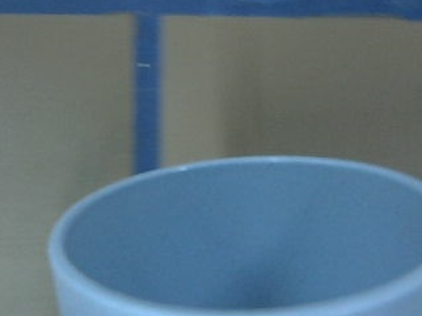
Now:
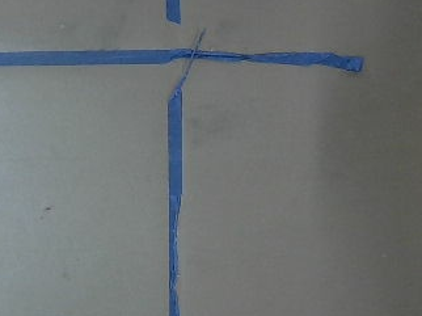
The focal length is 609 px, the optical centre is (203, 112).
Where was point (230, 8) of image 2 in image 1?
out of view
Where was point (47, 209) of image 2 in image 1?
out of view
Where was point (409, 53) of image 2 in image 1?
out of view
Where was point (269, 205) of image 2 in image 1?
out of view
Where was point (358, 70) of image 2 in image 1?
out of view
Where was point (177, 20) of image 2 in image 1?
out of view
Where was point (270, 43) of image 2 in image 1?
out of view
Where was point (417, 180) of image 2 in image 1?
out of view
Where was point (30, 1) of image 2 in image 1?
out of view
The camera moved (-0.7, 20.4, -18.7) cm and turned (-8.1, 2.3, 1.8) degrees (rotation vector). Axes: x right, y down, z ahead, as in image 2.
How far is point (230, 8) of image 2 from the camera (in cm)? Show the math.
Match in image 1: out of view, so can't triangulate
Depth ≈ 42.5 cm
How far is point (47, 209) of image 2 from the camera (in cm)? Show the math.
Match in image 1: out of view, so can't triangulate
Depth ≈ 44.1 cm
